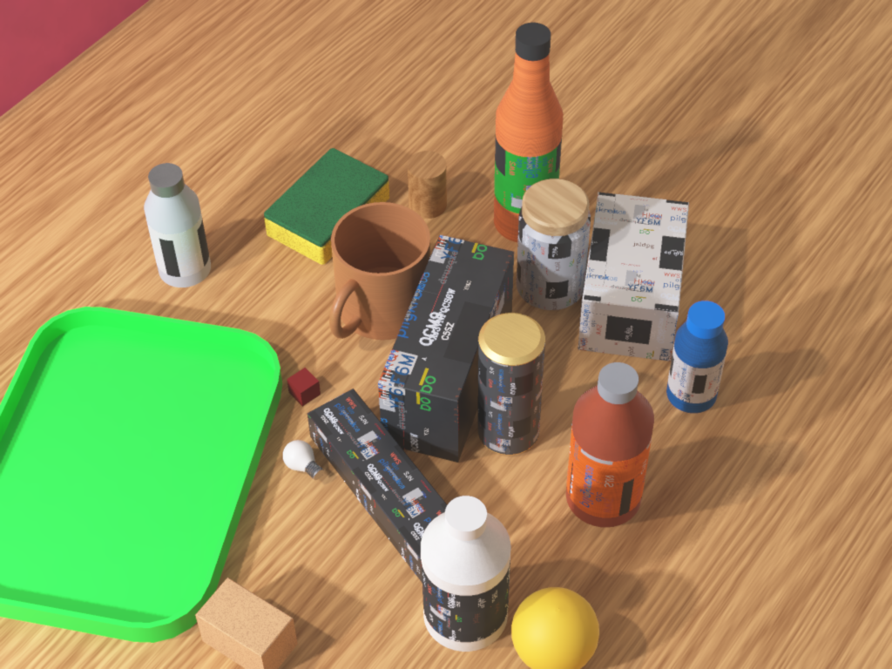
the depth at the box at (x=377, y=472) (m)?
1.29 metres
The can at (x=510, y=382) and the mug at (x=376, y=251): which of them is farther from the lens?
the mug
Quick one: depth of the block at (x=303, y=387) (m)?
1.37 metres
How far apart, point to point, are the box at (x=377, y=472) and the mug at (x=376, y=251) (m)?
0.25 metres
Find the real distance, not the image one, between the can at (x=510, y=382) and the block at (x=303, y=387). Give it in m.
0.20 metres
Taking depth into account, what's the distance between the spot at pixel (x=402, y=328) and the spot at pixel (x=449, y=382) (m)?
0.07 metres
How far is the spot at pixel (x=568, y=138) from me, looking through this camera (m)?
1.58 metres
